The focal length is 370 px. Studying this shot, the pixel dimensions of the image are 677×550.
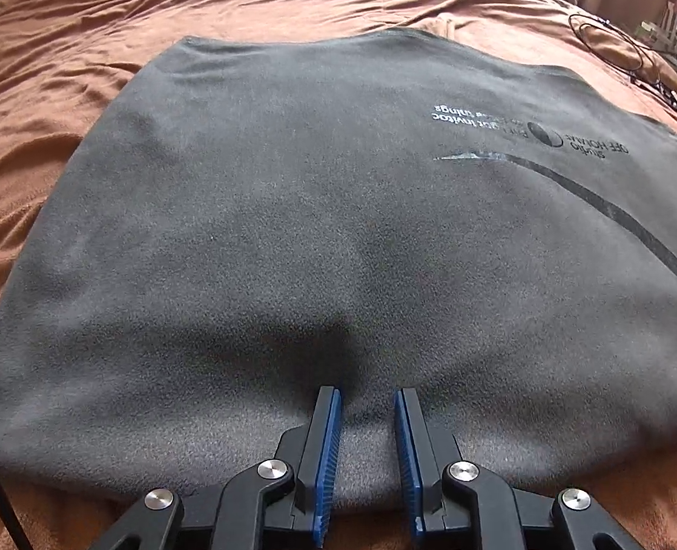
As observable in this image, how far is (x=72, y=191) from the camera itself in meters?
0.143

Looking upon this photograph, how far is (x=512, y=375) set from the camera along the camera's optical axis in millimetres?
108

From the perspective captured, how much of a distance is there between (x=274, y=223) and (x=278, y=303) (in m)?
0.037

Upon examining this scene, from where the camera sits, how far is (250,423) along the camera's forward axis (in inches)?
3.88

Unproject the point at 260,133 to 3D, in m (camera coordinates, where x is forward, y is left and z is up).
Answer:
(0.177, 0.040, 0.072)

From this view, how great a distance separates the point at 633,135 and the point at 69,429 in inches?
16.82

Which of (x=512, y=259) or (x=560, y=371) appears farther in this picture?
(x=512, y=259)

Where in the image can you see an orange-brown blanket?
(28, 137)

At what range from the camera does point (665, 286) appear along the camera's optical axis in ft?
0.451

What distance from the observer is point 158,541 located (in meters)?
0.051

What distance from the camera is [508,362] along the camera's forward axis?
0.111 metres

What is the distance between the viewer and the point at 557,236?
0.151 metres

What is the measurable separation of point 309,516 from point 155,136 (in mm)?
186

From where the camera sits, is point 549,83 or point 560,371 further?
point 549,83

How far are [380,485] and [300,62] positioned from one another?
262mm

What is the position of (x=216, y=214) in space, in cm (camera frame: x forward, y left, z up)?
(14.2, 4.8, 2.4)

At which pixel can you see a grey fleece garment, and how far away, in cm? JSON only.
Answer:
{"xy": [336, 221], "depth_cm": 14.3}

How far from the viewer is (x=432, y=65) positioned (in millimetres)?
254

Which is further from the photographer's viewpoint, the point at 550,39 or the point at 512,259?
the point at 550,39
